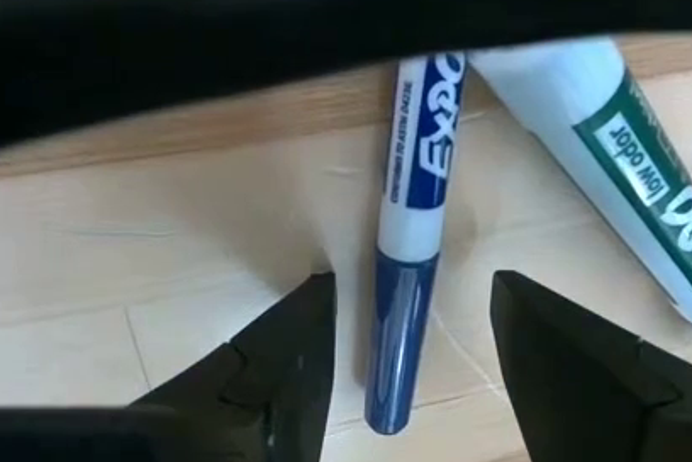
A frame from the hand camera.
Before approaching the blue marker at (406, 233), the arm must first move 0 cm left and 2 cm up.
